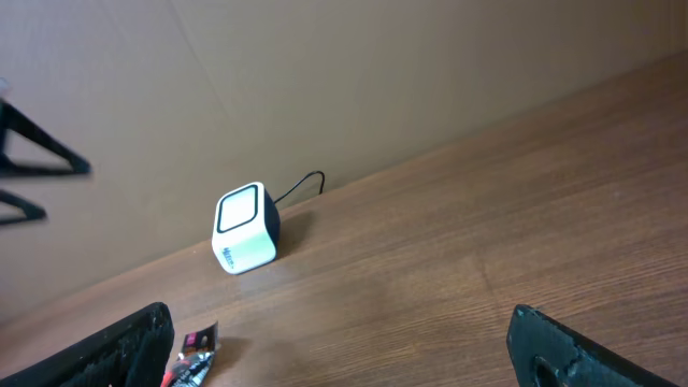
| the white barcode scanner @ (247, 215) forward offset from the fingertips along the approach axis | 38.6 cm |
| the white barcode scanner @ (247, 215) lateral side relative to the gripper | left |
